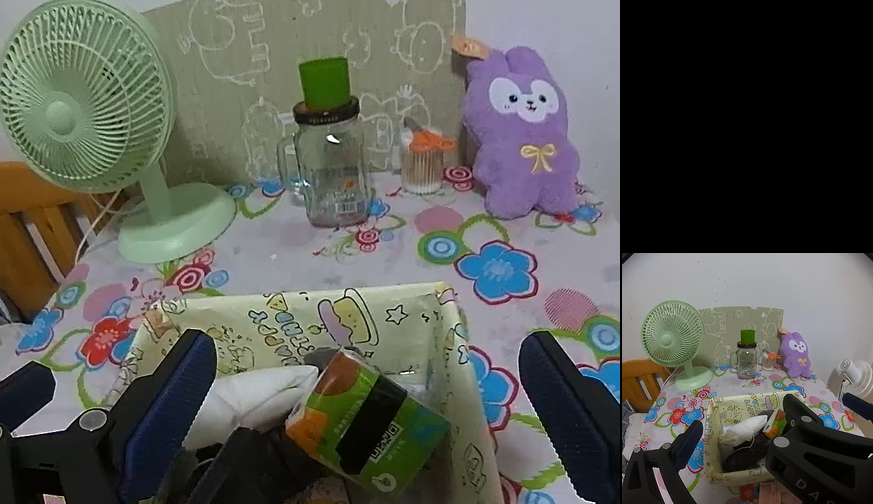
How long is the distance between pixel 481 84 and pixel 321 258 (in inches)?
10.92

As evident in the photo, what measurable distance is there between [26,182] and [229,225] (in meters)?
0.440

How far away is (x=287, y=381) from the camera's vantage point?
219 millimetres

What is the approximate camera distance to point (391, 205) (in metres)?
0.485

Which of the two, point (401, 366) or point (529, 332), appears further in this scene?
point (529, 332)

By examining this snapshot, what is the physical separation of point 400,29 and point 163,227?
0.391m

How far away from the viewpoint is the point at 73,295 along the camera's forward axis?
0.445m

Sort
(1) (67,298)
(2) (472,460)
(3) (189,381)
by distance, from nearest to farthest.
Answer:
(3) (189,381), (2) (472,460), (1) (67,298)

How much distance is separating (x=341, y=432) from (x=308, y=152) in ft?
0.974

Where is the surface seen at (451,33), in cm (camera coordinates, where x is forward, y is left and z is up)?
(44.2, -17.5, 27.9)

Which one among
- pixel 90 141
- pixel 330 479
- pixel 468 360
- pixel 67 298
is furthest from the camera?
pixel 67 298

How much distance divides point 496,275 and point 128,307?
0.383 meters

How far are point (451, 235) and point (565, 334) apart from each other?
0.561 feet

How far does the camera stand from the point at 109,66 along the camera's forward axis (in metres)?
0.301

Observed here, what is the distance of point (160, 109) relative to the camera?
0.354 meters

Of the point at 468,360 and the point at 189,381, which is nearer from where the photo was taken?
the point at 189,381

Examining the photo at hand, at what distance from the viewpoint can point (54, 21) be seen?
0.899 feet

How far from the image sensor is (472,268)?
0.374 meters

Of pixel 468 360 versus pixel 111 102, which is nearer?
pixel 468 360

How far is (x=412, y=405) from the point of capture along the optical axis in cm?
19.0

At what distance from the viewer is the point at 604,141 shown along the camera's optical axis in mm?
491

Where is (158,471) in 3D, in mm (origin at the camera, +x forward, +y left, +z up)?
(76, 35, -48)

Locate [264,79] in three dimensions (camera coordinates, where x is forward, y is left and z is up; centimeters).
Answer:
(51.1, 6.6, 22.9)
